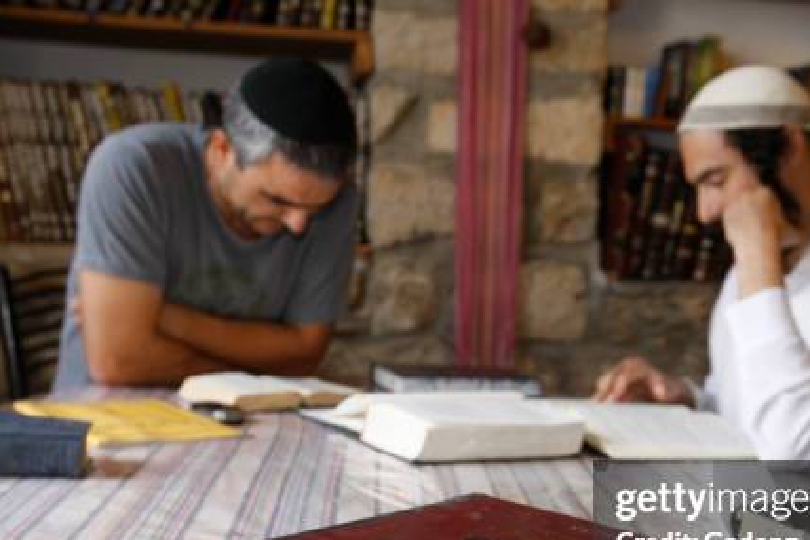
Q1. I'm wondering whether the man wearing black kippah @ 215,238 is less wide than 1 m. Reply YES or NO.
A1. YES.

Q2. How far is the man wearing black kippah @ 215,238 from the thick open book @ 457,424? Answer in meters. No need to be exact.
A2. 0.9

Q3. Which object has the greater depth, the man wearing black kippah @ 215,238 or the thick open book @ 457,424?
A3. man wearing black kippah

